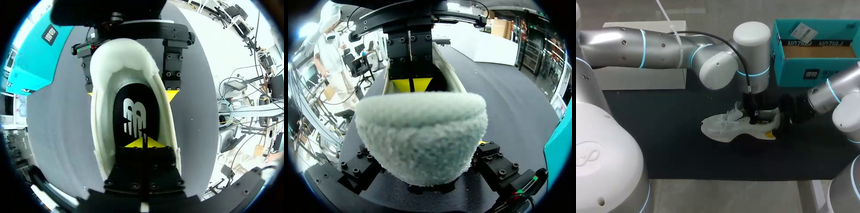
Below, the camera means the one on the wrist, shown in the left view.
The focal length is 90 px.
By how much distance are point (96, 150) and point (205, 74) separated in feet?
0.766

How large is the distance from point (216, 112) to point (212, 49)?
5.199ft

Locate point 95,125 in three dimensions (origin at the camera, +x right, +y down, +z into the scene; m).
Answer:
(-0.044, 0.020, 0.073)

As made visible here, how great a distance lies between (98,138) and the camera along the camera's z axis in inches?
2.91

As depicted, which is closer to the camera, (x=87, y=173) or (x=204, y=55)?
(x=87, y=173)

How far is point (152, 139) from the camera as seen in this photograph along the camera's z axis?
0.105 m

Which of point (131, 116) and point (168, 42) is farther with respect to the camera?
point (131, 116)

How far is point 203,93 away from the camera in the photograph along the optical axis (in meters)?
0.167

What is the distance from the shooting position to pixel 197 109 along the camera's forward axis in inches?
6.43

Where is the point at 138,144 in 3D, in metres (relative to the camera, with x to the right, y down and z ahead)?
(-0.007, 0.045, 0.094)

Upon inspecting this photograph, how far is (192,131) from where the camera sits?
15.8 centimetres

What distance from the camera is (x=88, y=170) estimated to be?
0.453 feet

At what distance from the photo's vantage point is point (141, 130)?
0.122 meters

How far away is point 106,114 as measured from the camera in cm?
9.4

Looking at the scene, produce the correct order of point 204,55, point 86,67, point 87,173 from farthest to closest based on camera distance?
point 204,55 → point 87,173 → point 86,67

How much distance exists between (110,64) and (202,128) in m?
0.191

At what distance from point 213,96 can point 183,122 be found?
0.324 feet

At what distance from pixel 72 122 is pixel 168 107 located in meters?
0.187

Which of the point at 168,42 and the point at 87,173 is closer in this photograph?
the point at 168,42

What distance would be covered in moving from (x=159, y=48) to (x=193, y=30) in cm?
15.4

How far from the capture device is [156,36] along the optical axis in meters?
0.070

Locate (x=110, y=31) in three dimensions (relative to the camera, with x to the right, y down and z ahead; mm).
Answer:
(-35, -71, 68)

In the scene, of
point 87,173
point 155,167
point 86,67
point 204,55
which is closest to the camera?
point 155,167
